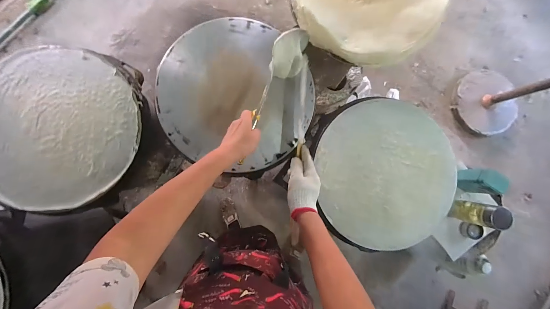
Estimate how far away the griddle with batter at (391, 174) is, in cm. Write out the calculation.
Edges: (382, 96), (382, 250)
Actual size ≈ 39.6 cm
Apparent size = 250 - 96 = 154 px
Focal length ≈ 240 px
Depth = focal length * actual size / apparent size = 240 * 39.6 / 154 = 61.7 cm
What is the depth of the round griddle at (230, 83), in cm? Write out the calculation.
Edges: (228, 17), (228, 172)
Actual size ≈ 39.1 cm
Apparent size = 172 - 17 = 155 px
Depth = focal length * actual size / apparent size = 240 * 39.1 / 155 = 60.5 cm
